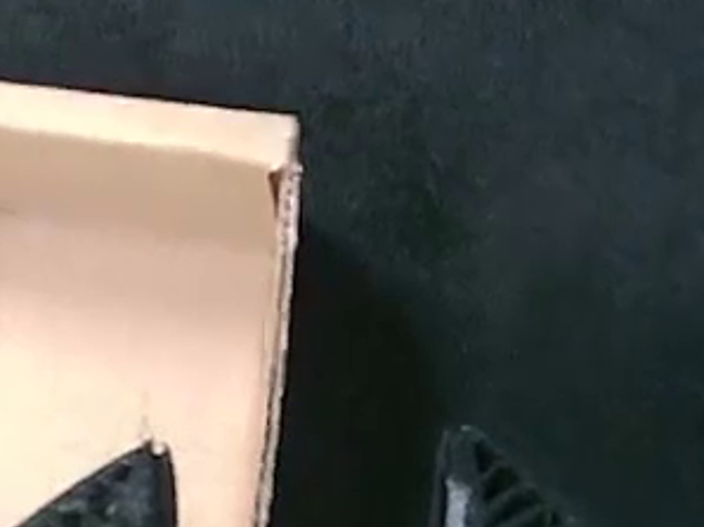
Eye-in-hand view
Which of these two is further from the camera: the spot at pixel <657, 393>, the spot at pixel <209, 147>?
spot at pixel <657, 393>
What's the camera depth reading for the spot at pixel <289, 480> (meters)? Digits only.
0.188
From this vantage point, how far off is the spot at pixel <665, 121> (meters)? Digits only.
0.201
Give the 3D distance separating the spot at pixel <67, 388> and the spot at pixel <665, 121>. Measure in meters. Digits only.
0.117
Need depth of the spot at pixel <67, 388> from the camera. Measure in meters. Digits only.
0.186
